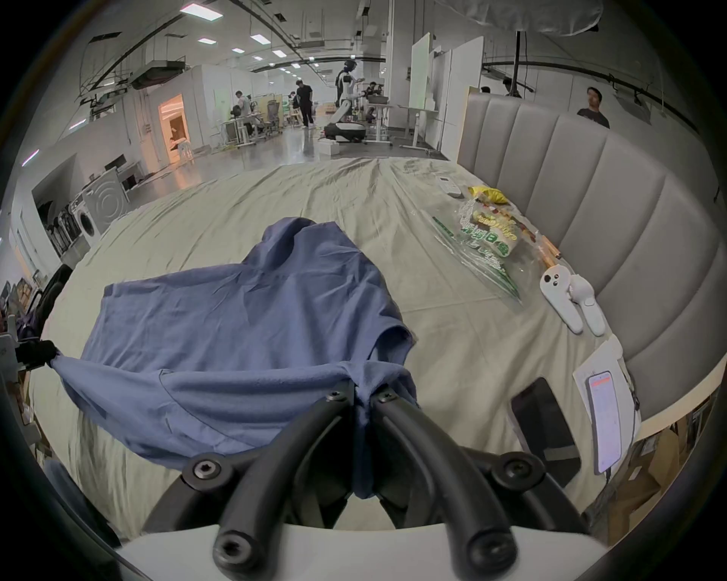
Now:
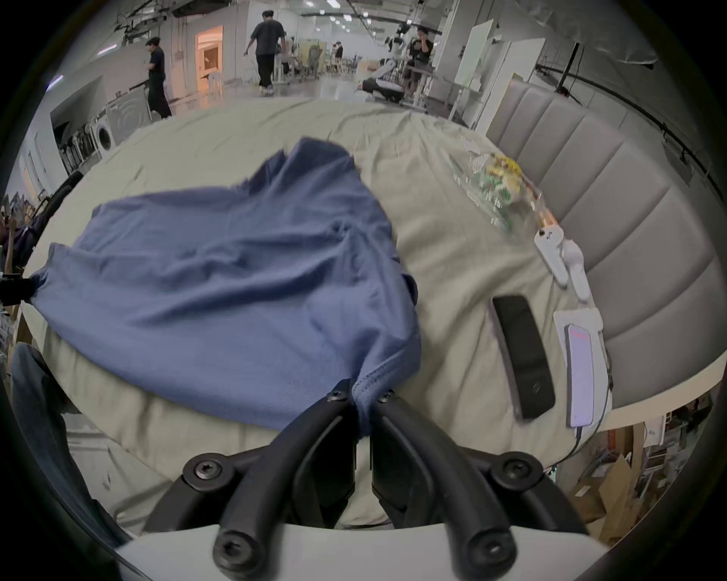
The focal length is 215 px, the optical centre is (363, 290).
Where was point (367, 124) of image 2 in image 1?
[336, 193]
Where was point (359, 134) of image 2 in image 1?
[331, 211]
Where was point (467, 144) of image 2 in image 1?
[444, 185]
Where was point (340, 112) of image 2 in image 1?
[306, 183]
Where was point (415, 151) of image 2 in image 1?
[395, 219]
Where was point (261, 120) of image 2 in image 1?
[225, 210]
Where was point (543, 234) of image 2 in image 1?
[549, 279]
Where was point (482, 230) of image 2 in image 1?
[488, 310]
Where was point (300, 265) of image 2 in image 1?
hidden
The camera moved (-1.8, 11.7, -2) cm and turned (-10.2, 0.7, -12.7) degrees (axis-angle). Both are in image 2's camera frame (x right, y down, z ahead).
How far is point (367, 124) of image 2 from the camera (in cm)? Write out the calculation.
Same point in image 1: (336, 193)
Lens distortion: too large to triangulate
Depth by eye ≈ 48.7 cm
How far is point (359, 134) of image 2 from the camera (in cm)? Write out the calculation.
Same point in image 1: (331, 211)
Lens distortion: too large to triangulate
Depth by eye ≈ 43.4 cm
